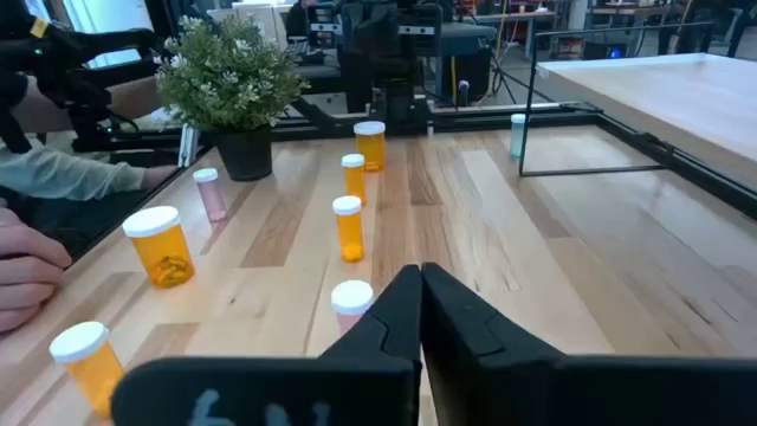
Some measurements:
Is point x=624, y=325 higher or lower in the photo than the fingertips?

lower

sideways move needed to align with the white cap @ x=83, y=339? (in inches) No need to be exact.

7 inches left

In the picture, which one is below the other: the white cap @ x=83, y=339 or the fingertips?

the white cap @ x=83, y=339

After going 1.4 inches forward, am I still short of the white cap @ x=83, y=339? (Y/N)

Y

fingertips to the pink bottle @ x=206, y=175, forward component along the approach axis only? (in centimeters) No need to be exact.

about 33 centimeters

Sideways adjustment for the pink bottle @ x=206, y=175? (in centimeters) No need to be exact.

22 centimeters left

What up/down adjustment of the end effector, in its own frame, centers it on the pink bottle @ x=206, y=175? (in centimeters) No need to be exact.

6 centimeters down

